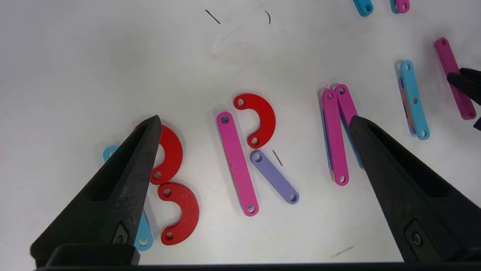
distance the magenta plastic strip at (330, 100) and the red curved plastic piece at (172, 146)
About 20.8cm

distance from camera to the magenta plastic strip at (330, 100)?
About 31.8cm

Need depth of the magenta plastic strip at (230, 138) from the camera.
About 28.8cm

